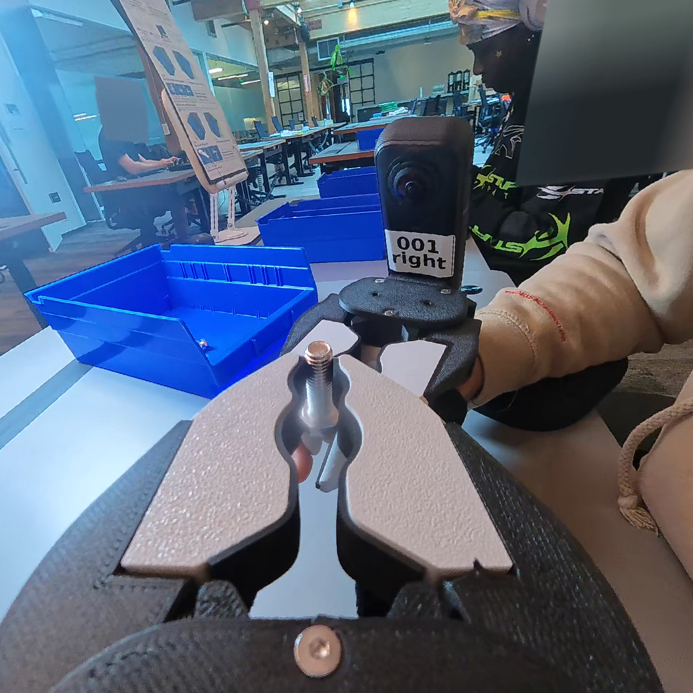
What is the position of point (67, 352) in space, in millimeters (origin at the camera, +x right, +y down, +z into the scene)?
(-409, 11, 540)

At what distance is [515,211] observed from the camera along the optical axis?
0.925 m

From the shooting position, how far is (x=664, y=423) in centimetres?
23.4

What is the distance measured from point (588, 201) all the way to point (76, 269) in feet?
14.562

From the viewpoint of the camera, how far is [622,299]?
33.2 cm

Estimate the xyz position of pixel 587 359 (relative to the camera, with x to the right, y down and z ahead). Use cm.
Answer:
(19.8, 1.4, 33.8)

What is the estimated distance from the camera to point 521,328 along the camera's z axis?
1.012ft

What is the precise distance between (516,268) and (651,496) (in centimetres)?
74.1

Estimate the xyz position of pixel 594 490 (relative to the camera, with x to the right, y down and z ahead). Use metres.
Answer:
(0.169, 0.101, 0.271)

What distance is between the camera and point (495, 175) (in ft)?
3.305

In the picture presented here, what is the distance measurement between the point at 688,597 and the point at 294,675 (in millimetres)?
266

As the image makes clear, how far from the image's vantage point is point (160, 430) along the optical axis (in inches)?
14.35

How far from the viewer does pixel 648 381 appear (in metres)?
1.413

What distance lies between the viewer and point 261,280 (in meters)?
0.548

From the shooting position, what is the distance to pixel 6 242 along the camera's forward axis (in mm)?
1715

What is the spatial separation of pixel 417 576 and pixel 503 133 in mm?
1139

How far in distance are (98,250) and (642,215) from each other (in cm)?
517.4
